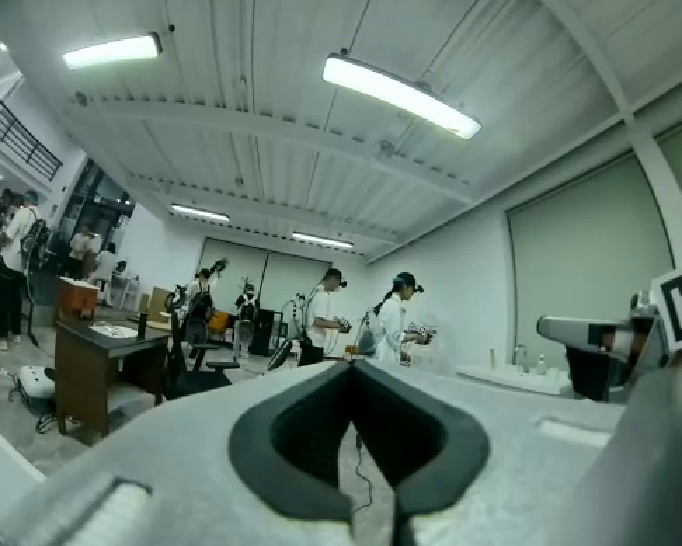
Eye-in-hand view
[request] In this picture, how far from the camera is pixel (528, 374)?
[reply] 137.4 cm
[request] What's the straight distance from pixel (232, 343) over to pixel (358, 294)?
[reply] 323.4 cm
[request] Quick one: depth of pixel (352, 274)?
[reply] 510.3 cm
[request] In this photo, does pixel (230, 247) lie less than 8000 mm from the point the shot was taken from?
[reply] Yes
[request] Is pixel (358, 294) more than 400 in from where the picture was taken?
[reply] No
